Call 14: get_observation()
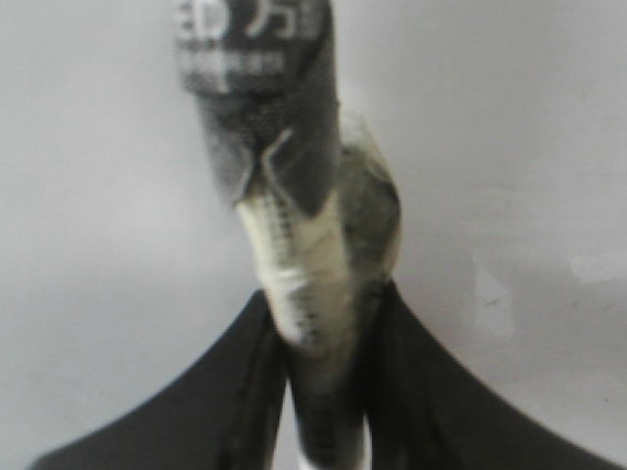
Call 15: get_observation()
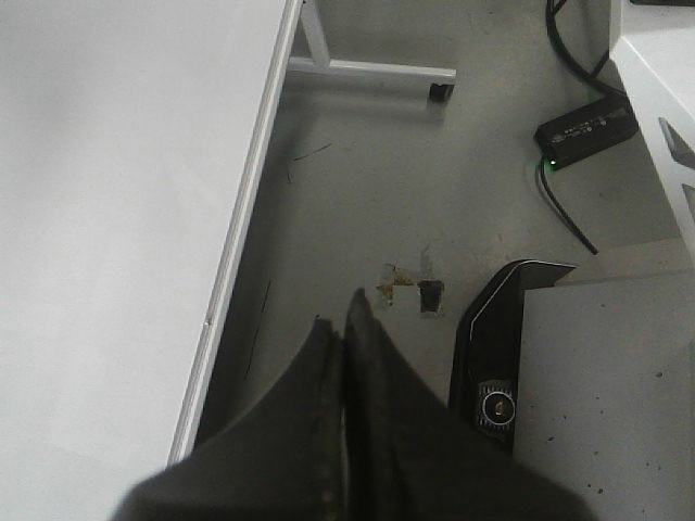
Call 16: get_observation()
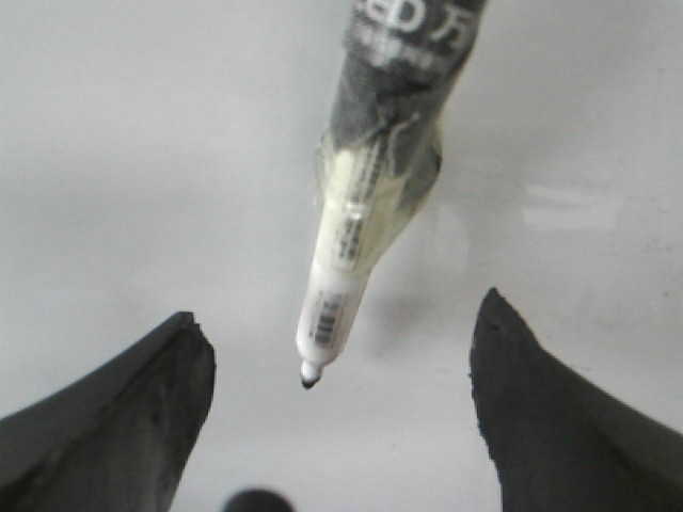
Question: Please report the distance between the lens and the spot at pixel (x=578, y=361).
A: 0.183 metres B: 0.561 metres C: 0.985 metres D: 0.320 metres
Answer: A

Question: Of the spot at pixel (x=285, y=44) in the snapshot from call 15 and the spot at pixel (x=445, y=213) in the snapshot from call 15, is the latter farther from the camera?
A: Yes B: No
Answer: A

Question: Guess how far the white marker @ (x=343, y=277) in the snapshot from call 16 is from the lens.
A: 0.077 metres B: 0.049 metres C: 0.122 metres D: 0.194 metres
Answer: C

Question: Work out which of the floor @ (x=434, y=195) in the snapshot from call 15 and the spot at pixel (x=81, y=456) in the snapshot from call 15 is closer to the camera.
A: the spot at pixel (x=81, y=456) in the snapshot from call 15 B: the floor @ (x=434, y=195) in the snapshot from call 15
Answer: A

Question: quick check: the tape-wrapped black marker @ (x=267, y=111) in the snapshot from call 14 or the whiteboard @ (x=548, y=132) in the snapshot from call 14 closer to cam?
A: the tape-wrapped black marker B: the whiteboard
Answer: A

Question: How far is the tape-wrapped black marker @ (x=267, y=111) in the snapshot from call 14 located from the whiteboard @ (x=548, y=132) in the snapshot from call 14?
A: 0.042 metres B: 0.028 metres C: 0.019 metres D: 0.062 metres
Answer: D

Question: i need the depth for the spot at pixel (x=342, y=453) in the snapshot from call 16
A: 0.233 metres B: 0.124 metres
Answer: A

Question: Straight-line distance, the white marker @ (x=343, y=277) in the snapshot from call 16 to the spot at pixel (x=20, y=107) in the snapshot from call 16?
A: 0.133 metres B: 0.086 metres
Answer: B

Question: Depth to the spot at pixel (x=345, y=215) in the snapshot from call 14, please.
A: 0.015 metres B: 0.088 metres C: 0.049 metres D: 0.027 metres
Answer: B

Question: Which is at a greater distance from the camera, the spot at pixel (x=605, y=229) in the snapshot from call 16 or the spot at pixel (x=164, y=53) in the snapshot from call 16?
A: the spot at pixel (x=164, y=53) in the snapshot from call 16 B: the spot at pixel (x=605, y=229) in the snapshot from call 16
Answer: B

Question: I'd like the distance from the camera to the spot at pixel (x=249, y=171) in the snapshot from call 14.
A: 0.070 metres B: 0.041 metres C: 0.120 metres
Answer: A

